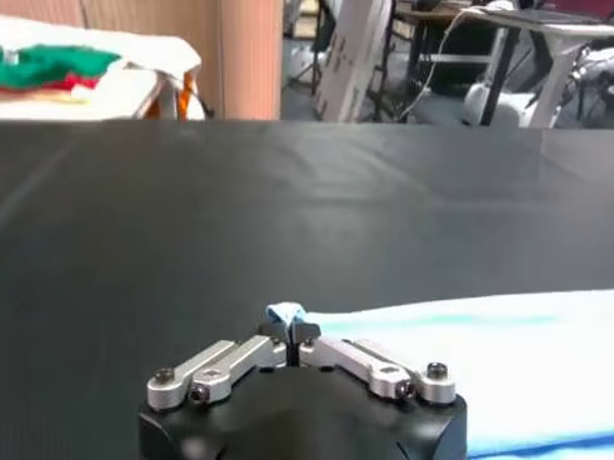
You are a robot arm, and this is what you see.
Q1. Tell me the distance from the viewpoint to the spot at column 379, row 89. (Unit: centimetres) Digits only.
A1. 217.3

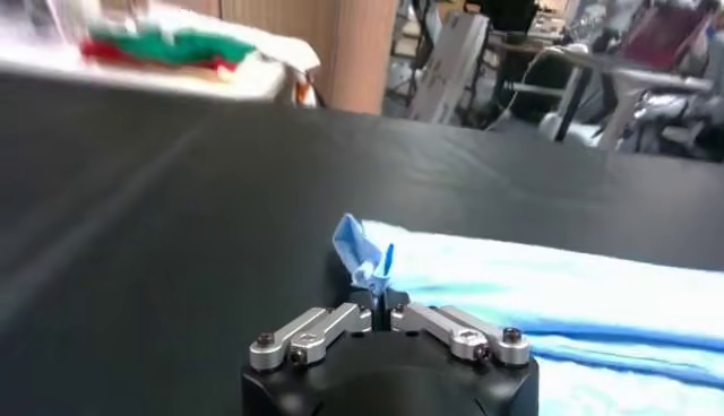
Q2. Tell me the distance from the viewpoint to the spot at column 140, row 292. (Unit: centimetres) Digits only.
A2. 22.3

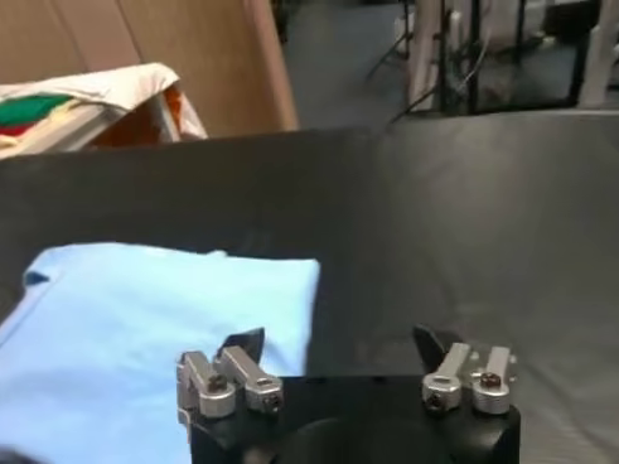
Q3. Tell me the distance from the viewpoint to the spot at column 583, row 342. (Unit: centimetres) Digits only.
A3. 25.6

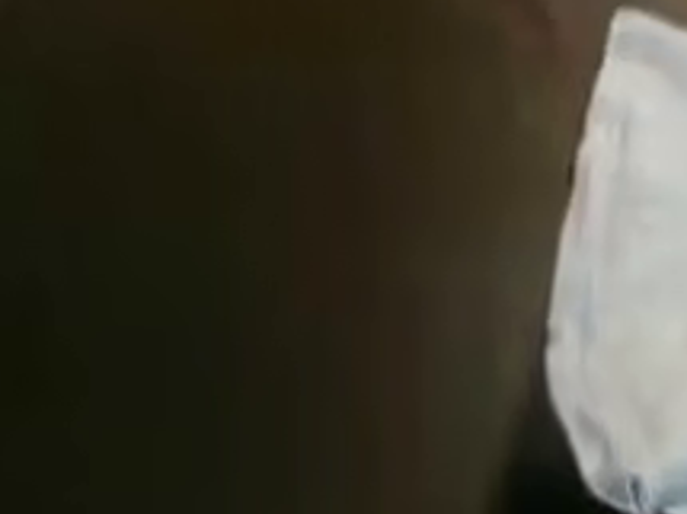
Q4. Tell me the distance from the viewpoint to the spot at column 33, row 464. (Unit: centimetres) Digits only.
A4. 31.4

